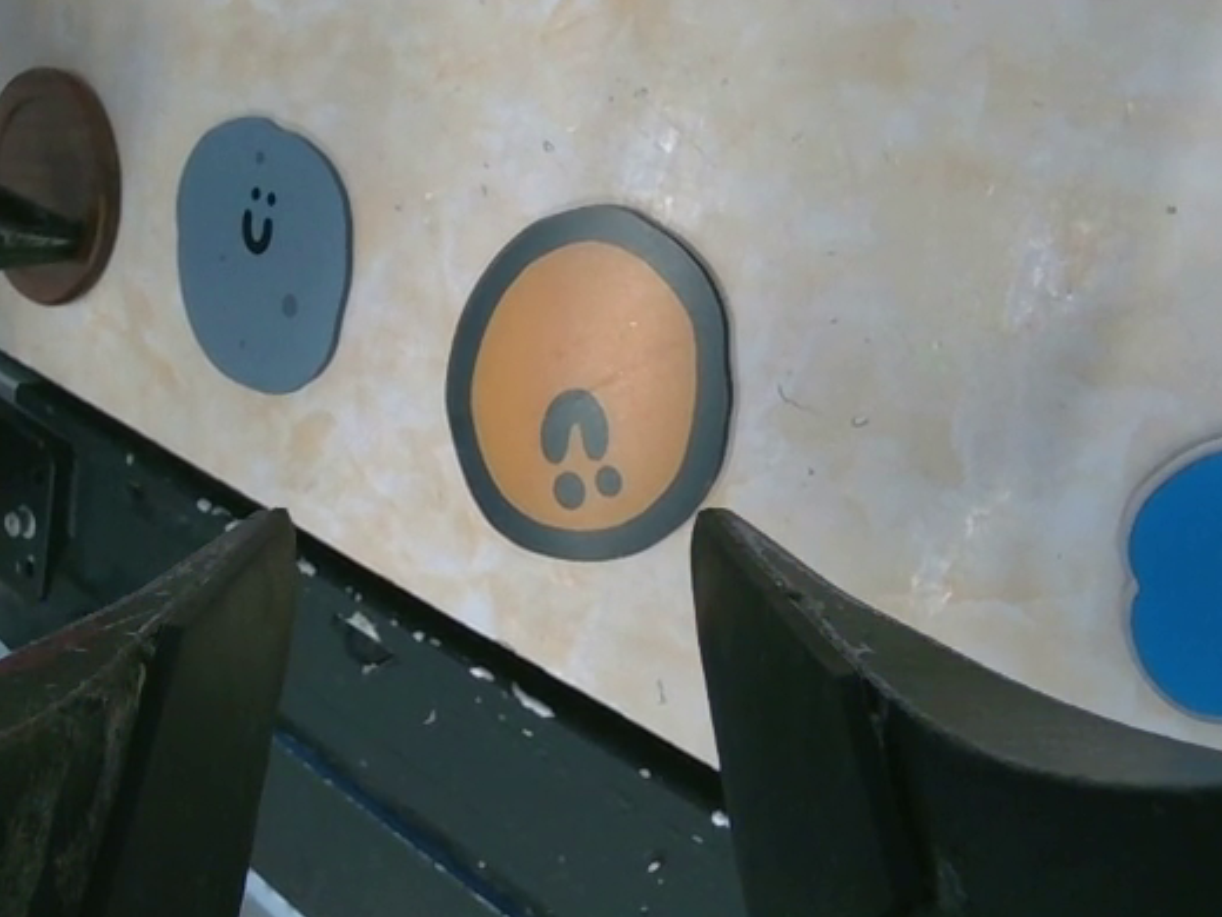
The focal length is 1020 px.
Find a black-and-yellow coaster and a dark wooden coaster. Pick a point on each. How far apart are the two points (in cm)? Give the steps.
Black-and-yellow coaster: at (591, 386), depth ≈ 25.6 cm
Dark wooden coaster: at (52, 144), depth ≈ 38.1 cm
Difference across the image ≈ 21.4 cm
Depth difference = 38.1 - 25.6 = 12.5 cm
Straight-line distance = √(difference across the image² + depth difference²) = √(21.4² + 12.5²) = 24.8 cm
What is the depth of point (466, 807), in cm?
29.2
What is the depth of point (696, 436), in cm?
24.0
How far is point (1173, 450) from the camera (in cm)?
18.4
